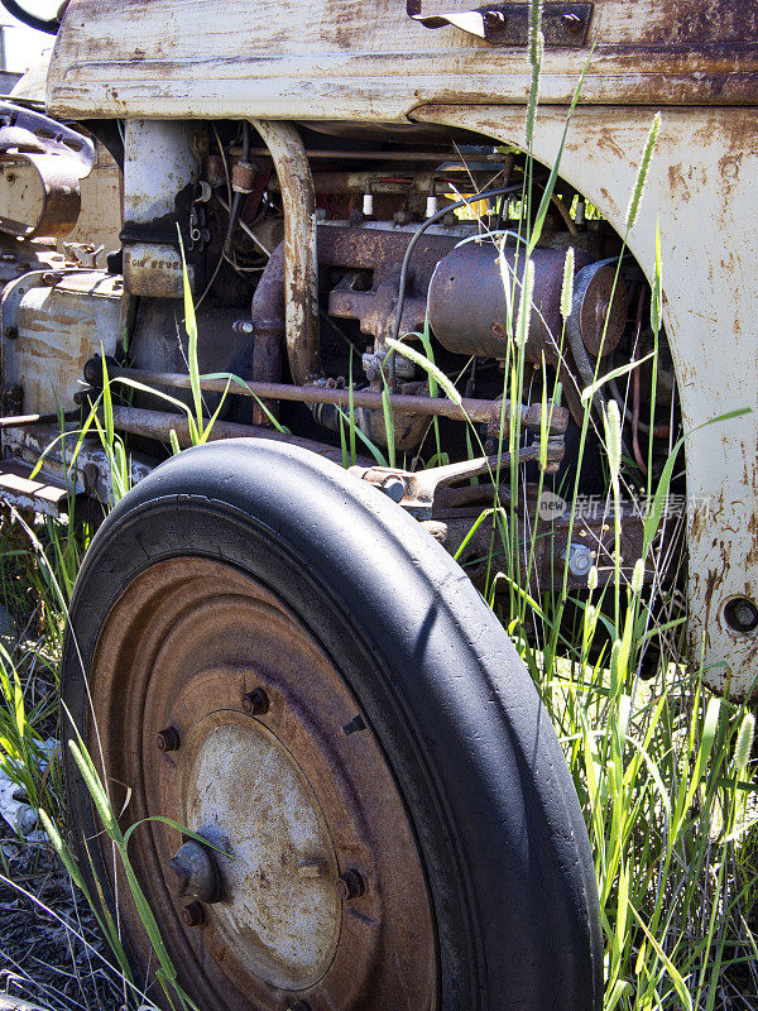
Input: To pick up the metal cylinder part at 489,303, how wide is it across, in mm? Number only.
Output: 114
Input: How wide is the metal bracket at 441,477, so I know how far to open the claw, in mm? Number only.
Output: 45
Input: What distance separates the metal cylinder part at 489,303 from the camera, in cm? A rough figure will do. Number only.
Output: 176
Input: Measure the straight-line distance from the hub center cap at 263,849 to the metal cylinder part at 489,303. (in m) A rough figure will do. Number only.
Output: 0.62
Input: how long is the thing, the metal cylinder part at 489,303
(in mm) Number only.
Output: 206
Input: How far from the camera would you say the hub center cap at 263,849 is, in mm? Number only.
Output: 1516
